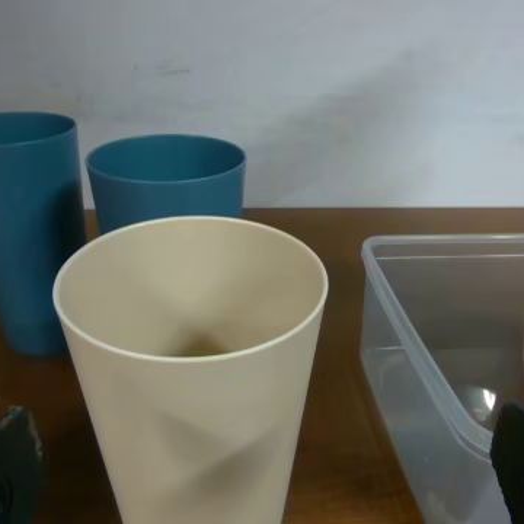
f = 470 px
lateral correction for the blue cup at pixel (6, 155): Left.
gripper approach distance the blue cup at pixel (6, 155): 0.208 metres.
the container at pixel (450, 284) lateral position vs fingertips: Right: 0.135 metres.
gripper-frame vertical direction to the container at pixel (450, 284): Down.
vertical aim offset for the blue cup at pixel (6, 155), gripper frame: Up: 0.007 metres.
